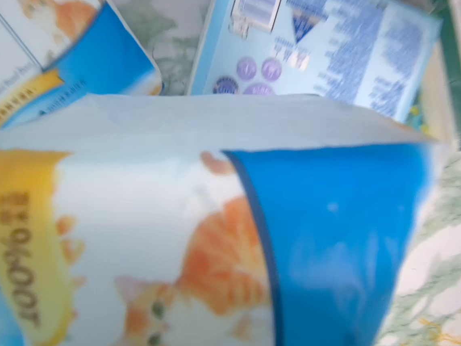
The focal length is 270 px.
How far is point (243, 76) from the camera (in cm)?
14.7
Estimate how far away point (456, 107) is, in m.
0.174
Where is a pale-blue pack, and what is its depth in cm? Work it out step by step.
Position in the image: (306, 32)
Opposite edges: (210, 10), (423, 71)
Size in pixels = sqrt((423 - 210)^2 + (71 - 10)^2) = 222 px
Actual size ≈ 12.9 cm
Depth = focal length * actual size / size in pixels = 270 * 12.9 / 222 = 15.7 cm
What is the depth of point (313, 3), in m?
0.143
